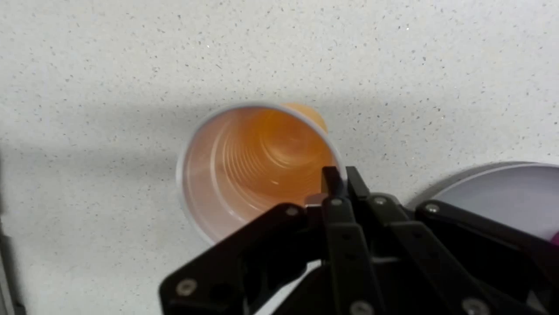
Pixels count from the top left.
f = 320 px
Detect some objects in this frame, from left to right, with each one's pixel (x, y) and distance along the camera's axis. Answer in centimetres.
gray metal object: [186, 287], 8.4 cm
gray plate: [525, 197], 33.1 cm

